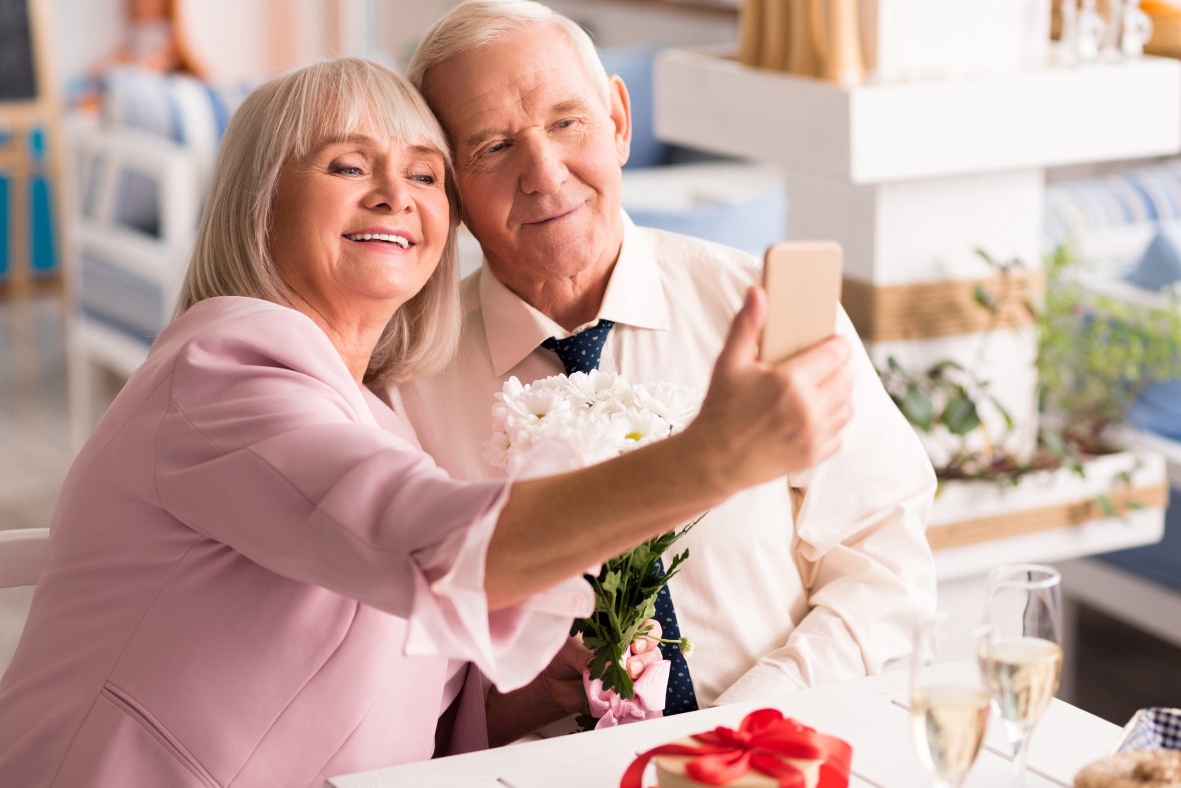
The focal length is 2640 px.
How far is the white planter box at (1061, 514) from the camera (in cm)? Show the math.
Edges: (926, 535), (1167, 490)
Real size: about 24.6 cm
Size in pixels = sqrt((1167 - 926)^2 + (535 - 490)^2) = 245 px
Distance = focal length * real size / size in pixels = 2640 * 24.6 / 245 = 265.1 cm
